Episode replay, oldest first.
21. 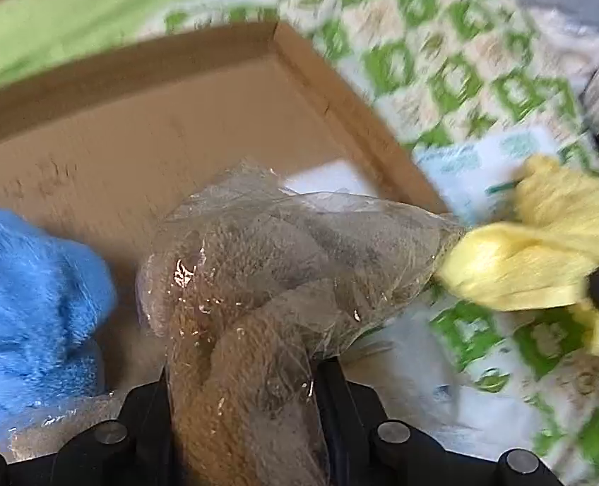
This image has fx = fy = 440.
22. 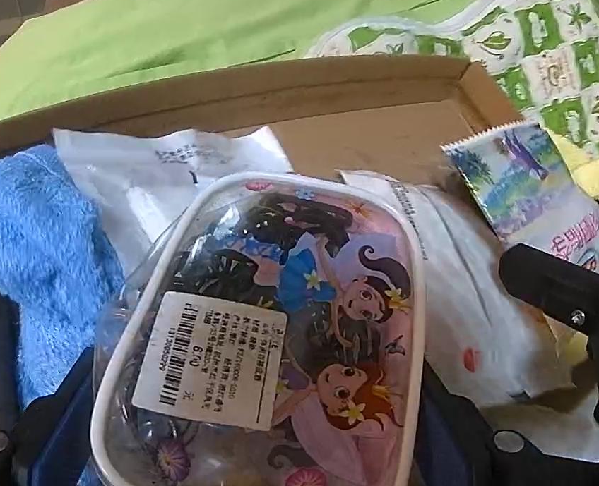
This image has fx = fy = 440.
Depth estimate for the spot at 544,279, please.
Relative to the camera, the spot at 544,279 sits at a depth of 127 mm.
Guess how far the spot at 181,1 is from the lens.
Looking through the camera, the spot at 181,1 is about 294 mm away.
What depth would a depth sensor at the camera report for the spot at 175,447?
The spot at 175,447 lies at roughly 78 mm from the camera.
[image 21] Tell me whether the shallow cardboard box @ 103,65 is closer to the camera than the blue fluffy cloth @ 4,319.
No
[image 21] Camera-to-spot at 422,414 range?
From where the picture was taken, the spot at 422,414 is about 185 mm away.
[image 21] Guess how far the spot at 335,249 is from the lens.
The distance between the lens and the spot at 335,249 is 120 mm.
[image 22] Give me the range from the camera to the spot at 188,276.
The range from the camera to the spot at 188,276 is 100 mm.
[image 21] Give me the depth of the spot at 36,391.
The z-distance from the camera to the spot at 36,391 is 127 mm.
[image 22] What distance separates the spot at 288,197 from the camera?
Measured from the camera, the spot at 288,197 is 118 mm away.
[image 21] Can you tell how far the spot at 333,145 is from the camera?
The spot at 333,145 sits 277 mm from the camera.
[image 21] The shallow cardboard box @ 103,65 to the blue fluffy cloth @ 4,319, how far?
The direct distance between the shallow cardboard box @ 103,65 and the blue fluffy cloth @ 4,319 works out to 172 mm.
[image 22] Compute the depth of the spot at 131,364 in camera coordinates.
The z-distance from the camera to the spot at 131,364 is 85 mm.
